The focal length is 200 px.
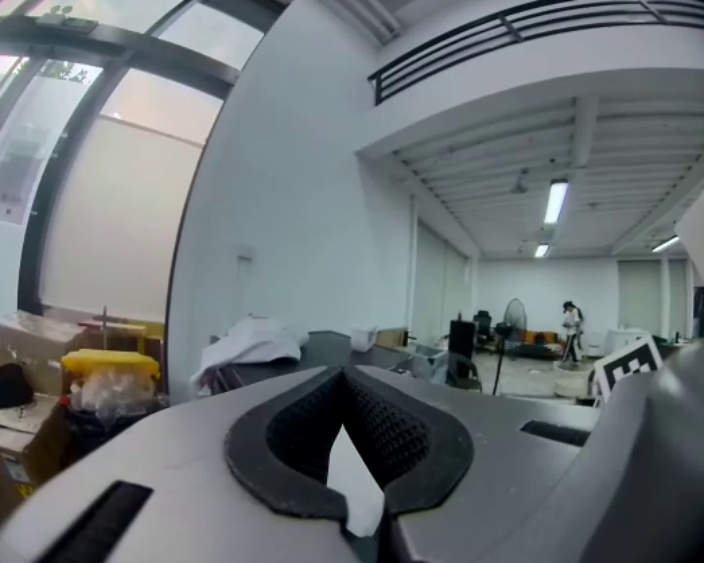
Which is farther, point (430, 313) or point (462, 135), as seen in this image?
point (430, 313)

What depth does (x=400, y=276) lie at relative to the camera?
94.44 inches

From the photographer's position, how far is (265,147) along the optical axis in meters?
1.134

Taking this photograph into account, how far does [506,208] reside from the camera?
2870mm

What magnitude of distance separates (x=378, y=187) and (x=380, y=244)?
0.620 meters

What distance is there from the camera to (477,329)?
3083 millimetres

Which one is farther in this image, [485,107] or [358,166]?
[358,166]

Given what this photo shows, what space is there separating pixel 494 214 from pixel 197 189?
419.4 centimetres

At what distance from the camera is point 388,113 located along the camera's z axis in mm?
1498

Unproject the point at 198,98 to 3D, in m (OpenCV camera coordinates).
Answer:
(-1.177, -1.416, 0.974)

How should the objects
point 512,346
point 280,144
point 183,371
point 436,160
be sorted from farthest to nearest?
point 512,346, point 436,160, point 280,144, point 183,371

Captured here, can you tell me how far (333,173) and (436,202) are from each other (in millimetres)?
2122

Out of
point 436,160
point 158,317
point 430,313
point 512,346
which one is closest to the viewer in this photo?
point 158,317

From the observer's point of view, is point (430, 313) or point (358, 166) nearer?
point (358, 166)

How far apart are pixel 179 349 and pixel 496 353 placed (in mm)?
6448

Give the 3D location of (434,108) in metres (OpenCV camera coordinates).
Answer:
(0.653, -1.301, 1.202)

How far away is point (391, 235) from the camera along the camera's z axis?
7.320 feet

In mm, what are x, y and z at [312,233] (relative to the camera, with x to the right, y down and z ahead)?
(-289, -357, 1469)

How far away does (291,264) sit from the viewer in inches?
53.11

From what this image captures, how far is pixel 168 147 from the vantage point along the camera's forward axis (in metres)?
0.912

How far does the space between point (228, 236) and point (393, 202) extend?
1.844 m

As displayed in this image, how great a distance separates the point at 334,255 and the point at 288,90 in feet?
4.671

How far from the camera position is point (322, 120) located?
1.455 m
